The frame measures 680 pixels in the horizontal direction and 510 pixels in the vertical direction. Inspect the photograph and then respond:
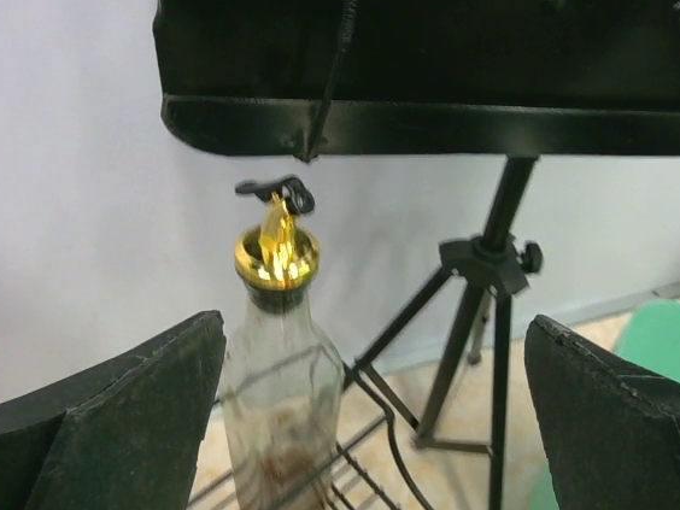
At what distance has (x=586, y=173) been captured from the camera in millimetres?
582

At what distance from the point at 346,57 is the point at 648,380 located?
18.5 centimetres

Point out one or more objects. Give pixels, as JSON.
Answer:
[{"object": "gold-capped glass bottle", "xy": [281, 405]}]

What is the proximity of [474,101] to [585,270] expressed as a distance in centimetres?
55.1

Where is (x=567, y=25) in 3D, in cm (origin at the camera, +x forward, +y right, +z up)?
(23.1, 10.3, 10.4)

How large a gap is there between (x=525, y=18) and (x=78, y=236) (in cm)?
36.7

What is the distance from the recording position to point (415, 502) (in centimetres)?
53.9

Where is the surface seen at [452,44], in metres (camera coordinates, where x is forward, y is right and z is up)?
(0.232, 0.051, 0.095)

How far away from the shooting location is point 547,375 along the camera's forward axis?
12.5 centimetres

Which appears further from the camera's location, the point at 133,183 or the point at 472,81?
the point at 133,183

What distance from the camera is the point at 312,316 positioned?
0.593m

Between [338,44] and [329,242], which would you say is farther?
[329,242]

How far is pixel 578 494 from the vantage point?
106 millimetres

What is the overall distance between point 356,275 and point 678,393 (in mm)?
486

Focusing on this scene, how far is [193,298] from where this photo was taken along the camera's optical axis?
1.688ft

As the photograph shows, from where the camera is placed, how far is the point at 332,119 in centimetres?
23.4

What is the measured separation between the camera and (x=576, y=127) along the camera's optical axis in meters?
0.250

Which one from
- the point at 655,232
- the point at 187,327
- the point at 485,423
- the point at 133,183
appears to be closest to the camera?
the point at 187,327
